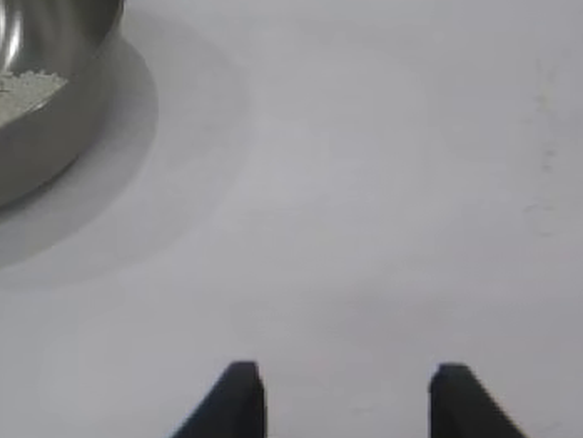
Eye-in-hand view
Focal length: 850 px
Q1. camera distance: the spot at pixel (15, 412) less than the spot at pixel (249, 94)? Return JSON.
A1. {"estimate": true}

Q2. please estimate depth for the spot at pixel (76, 137)
Report lengths in centimetres. Return JSON.
A2. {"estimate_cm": 41.7}

Q3. Does the spot at pixel (436, 231) appear closer to the camera than the spot at pixel (236, 49) in this picture? Return JSON.
A3. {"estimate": true}

Q4. Of the two, the spot at pixel (176, 22) and the spot at pixel (30, 208), which one is farther back? Return JSON.
A4. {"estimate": "spot at pixel (176, 22)"}

Q5. How far apart, point to point, are the spot at pixel (436, 231) and the spot at pixel (236, 49)? Report lengths in centimetres. Return JSON.
A5. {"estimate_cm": 17.9}

